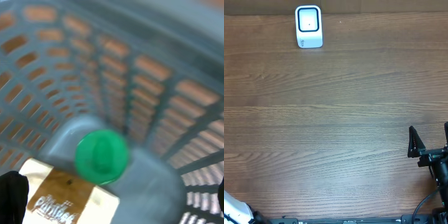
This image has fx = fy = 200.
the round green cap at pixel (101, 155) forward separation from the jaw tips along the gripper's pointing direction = 13.2cm.
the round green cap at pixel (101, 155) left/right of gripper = Left.
